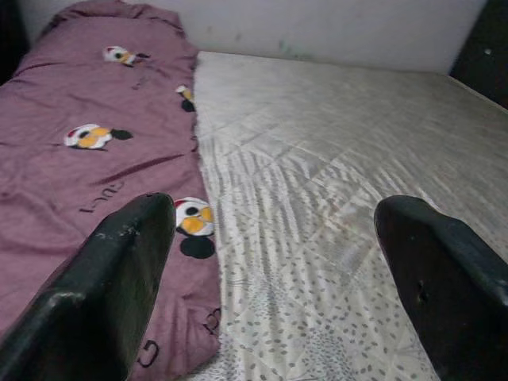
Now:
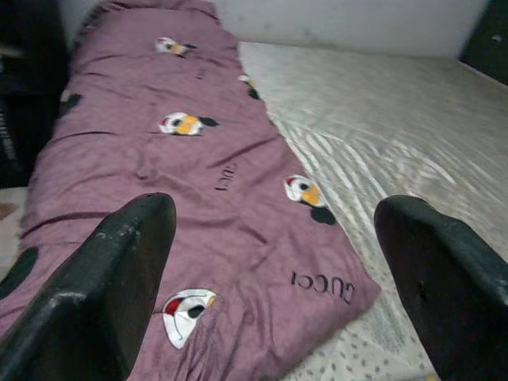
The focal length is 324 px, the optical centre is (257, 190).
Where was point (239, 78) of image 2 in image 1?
[176, 89]
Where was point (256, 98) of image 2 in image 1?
[191, 110]
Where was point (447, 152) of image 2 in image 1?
[395, 175]
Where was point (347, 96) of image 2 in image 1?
[302, 110]
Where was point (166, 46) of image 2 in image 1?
[115, 55]
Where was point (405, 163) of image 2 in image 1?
[337, 188]
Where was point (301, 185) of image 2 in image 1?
[188, 209]
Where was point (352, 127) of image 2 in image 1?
[291, 144]
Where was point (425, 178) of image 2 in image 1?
[353, 206]
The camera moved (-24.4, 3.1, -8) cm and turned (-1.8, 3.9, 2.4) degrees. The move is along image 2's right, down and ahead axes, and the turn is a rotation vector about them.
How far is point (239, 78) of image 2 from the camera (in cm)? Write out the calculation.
Same point in image 1: (176, 89)
Lens distortion: small
With the camera's turn undone = (176, 89) rotated by (1.8, -3.9, -2.4) degrees = (147, 80)
Shift in x = 147 - 239 = -92 px
Pixels from centre = 147 - 257 = -110 px
Depth = (focal length * move right - pixels from centre * move ahead) / shift = (324 * (-24.4) - (-110) * (-8)) / (-92) = (-7905.6 - 880) / (-92) = -8785.6 / (-92) = 95.5 cm
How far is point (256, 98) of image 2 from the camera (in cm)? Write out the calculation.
Same point in image 1: (191, 110)
Lens distortion: small
With the camera's turn undone = (191, 110) rotated by (1.8, -3.9, -2.4) degrees = (163, 101)
Shift in x = 163 - 256 = -93 px
Pixels from centre = 163 - 257 = -94 px
Depth = (focal length * move right - pixels from centre * move ahead) / shift = (324 * (-24.4) - (-94) * (-8)) / (-93) = (-7905.6 - 752) / (-93) = -8657.6 / (-93) = 93.1 cm
